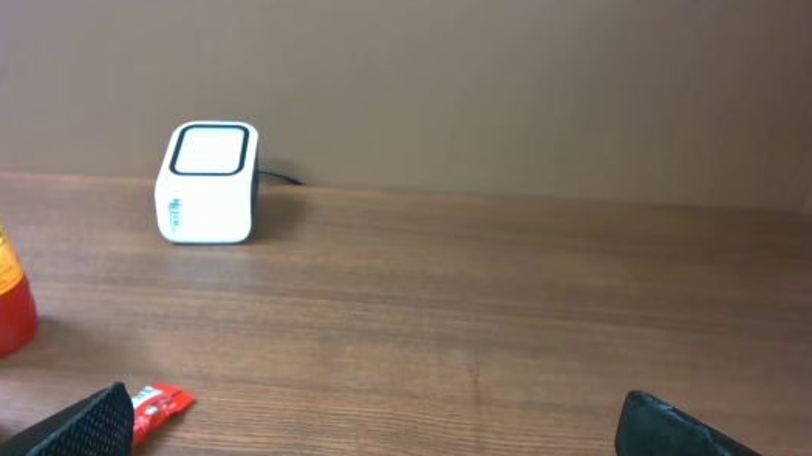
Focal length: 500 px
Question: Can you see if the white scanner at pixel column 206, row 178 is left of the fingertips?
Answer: yes

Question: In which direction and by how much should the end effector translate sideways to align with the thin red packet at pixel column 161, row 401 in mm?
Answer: 132 millimetres left, roughly.

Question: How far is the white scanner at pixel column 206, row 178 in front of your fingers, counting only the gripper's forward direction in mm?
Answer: About 381 millimetres, forward only.

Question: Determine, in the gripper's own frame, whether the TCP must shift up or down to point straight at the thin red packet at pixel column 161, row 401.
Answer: Go down.

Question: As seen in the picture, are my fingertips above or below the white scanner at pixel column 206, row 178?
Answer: The fingertips appear below the white scanner at pixel column 206, row 178 in the picture.

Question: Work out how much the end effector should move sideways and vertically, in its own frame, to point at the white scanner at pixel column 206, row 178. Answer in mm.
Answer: It's 163 millimetres left and 82 millimetres down in the gripper's frame.

